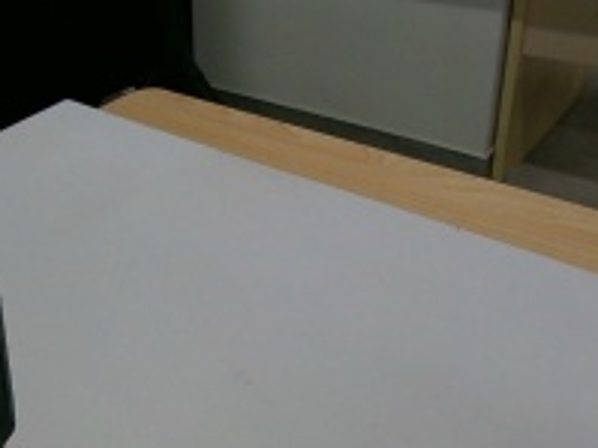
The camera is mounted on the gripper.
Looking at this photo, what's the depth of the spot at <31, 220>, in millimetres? 452 mm from the camera.
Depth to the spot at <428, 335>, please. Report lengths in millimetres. Maybe 339 mm.
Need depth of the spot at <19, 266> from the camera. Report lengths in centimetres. The depth is 41.0 cm.
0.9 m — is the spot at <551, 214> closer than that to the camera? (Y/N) Y
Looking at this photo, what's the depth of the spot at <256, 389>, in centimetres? Looks like 31.4 cm.
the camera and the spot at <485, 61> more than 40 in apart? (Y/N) Y
